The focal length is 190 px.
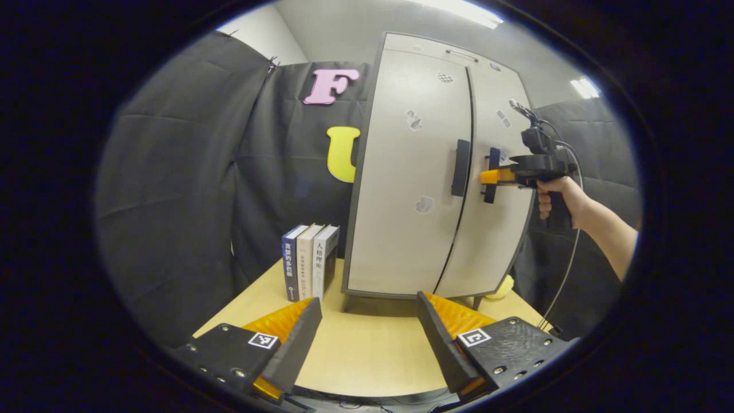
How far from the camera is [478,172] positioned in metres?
0.393

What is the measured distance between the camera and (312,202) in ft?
2.916

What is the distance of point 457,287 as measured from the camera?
0.467 m

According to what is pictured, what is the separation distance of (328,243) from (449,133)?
0.495 meters

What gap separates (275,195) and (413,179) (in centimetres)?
73.1

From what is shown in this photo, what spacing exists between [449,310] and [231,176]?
1.009 meters

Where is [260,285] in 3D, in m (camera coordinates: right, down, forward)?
(-0.410, 0.333, 0.568)

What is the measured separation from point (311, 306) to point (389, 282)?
1.286 ft

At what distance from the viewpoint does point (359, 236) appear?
0.441m

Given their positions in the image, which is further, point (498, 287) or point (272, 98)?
point (272, 98)

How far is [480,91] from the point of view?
340mm

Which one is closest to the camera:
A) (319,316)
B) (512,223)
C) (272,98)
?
(319,316)

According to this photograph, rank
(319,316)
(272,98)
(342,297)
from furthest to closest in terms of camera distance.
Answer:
(272,98)
(342,297)
(319,316)

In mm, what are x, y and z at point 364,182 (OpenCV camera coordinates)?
(-3, -69, 412)

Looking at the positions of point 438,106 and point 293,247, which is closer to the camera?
point 438,106

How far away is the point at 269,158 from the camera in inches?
32.08

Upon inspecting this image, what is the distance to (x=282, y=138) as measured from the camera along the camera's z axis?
831 millimetres

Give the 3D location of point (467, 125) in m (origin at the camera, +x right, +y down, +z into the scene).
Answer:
(0.260, -0.243, 0.370)

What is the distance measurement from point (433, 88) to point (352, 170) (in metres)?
0.579

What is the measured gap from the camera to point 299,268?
51.0 centimetres

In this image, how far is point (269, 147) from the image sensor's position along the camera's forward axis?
80.6 cm

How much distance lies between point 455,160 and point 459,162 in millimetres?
11

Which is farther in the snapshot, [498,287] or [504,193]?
[498,287]
